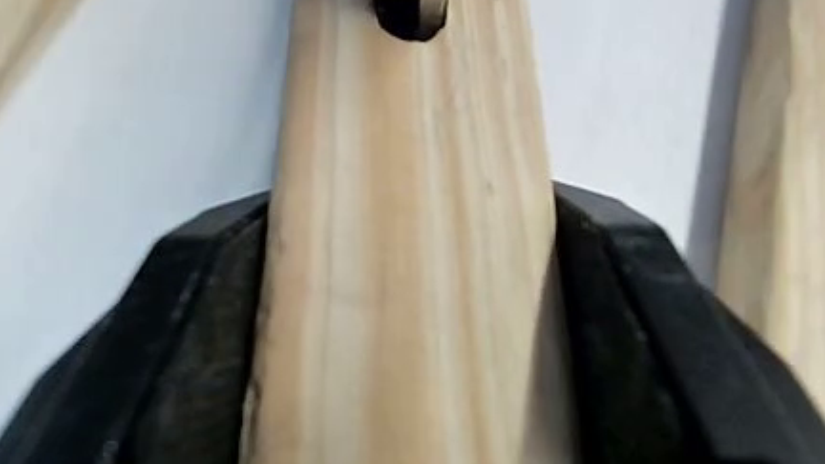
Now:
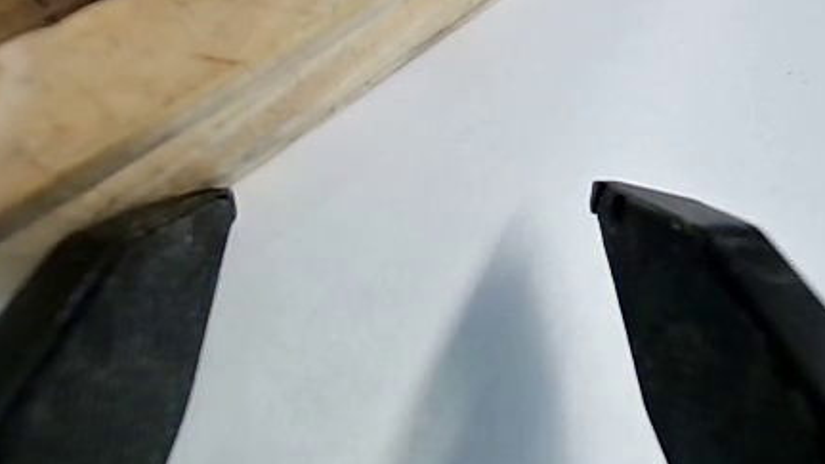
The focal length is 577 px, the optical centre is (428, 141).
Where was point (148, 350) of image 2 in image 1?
on the gripper
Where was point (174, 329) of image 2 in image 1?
on the gripper
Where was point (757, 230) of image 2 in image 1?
on the gripper
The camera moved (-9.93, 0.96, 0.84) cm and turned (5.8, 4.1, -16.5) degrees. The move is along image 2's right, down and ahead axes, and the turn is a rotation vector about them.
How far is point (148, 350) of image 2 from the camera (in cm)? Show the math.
In image 1: it moves with the camera, so can't triangulate
Estimated depth ≈ 7.1 cm
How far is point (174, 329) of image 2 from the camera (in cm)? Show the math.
In image 1: it moves with the camera, so can't triangulate
Estimated depth ≈ 7.6 cm
